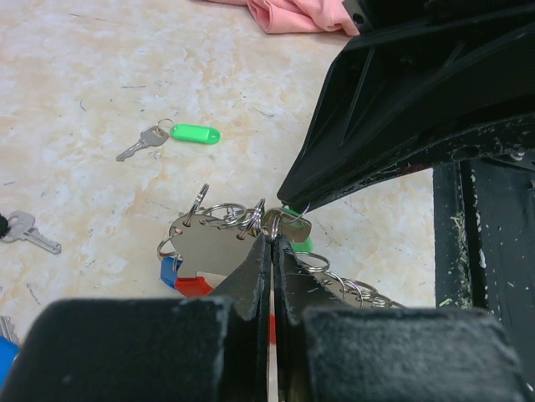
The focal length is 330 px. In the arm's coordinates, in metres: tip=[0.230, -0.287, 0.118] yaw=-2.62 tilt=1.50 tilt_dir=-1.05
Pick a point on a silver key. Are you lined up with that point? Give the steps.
Silver key: at (22, 229)
Where the gripper would land if lowered vertically: (263, 315)
Error right in the image ≈ -0.185 m
Error up in the image ≈ 0.052 m
Image right, in the arm's axes = (cos(yaw), sin(yaw)) = (cos(-2.62), sin(-2.62)) = (-0.867, -0.498)
Image up, in the arm's axes = (-sin(yaw), cos(yaw)) = (0.498, -0.867)
Move = error right × image right + error up × image up = -0.185 × (-0.867, -0.498) + 0.052 × (0.498, -0.867) = (0.186, 0.047) m
Target = tip + move = (0.230, -0.287) + (0.186, 0.047) = (0.416, -0.240) m
Distance to move = √(0.186² + 0.047²) = 0.192 m
Lined up (within 0.02 m)? 0.192 ≥ 0.02, so no
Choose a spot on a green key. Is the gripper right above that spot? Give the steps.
Green key: at (201, 134)
Where the gripper would land if lowered vertically: (263, 315)
Error right in the image ≈ -0.066 m
Error up in the image ≈ 0.167 m
Image right, in the arm's axes = (cos(yaw), sin(yaw)) = (cos(-2.62), sin(-2.62)) = (-0.867, -0.498)
Image up, in the arm's axes = (-sin(yaw), cos(yaw)) = (0.498, -0.867)
Move = error right × image right + error up × image up = -0.066 × (-0.867, -0.498) + 0.167 × (0.498, -0.867) = (0.140, -0.112) m
Target = tip + move = (0.230, -0.287) + (0.140, -0.112) = (0.370, -0.399) m
Distance to move = √(0.140² + (-0.112)²) = 0.179 m
Lined up (within 0.02 m)? 0.179 ≥ 0.02, so no
